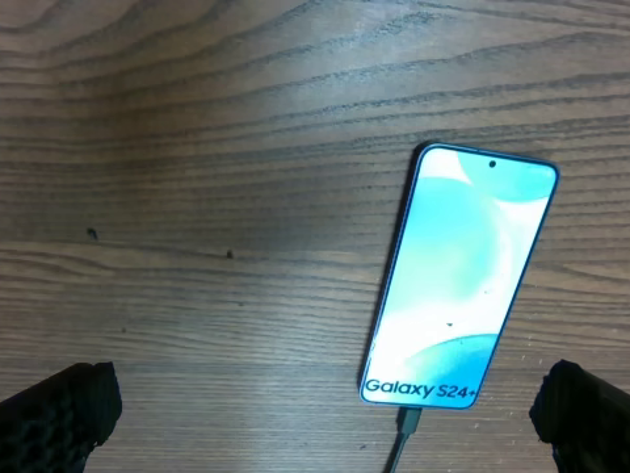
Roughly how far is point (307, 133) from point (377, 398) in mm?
162

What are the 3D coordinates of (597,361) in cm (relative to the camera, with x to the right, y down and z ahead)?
(18.3, 8.1, 27.4)

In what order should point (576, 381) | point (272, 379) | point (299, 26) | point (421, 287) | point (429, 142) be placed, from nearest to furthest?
point (576, 381) < point (299, 26) < point (429, 142) < point (421, 287) < point (272, 379)

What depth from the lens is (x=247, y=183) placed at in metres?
0.211

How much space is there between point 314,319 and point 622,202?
0.183 meters

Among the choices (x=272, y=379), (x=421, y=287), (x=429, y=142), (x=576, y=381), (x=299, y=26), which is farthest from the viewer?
(x=272, y=379)

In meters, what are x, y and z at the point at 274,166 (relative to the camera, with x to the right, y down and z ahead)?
(-0.020, -0.034, 0.209)

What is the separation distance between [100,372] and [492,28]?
0.679 feet

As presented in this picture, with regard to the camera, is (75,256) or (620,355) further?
(620,355)

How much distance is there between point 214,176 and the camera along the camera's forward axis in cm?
20.8

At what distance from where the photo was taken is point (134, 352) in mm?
240

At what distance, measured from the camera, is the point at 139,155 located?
0.661ft

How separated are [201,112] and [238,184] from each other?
38mm

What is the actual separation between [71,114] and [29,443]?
16.7 cm

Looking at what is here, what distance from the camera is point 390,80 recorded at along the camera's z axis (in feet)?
0.655

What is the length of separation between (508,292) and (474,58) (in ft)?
0.410

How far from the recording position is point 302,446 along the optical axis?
276 mm

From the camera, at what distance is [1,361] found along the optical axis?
235mm

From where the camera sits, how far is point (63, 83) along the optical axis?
0.614 feet

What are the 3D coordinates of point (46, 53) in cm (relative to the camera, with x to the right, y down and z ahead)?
(-11.6, -7.9, 18.2)

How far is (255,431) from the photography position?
268 mm

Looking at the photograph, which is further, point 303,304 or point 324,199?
point 303,304

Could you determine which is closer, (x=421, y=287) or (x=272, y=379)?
(x=421, y=287)
